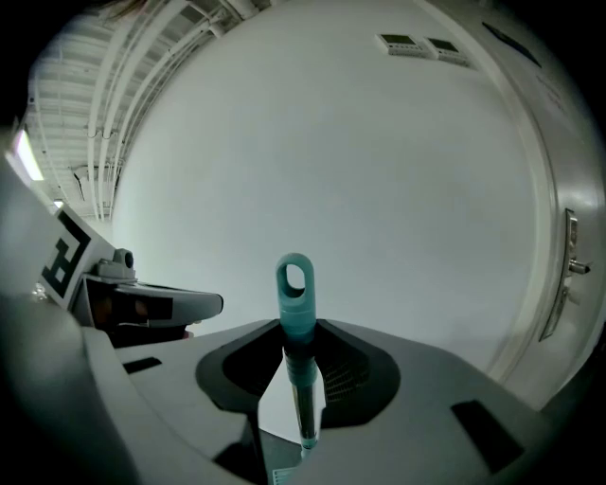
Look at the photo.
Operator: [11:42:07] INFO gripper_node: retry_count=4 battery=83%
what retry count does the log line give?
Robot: the log line gives a retry count of 4.
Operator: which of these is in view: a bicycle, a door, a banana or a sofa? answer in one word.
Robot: door
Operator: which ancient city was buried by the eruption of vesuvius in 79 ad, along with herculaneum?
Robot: pompeii
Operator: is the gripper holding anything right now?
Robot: yes, it's holding a teal handle with a hole in its end.
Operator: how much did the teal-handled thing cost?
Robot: i can't tell its price from a photo.
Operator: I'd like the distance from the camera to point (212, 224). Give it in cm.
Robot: 31.0 cm
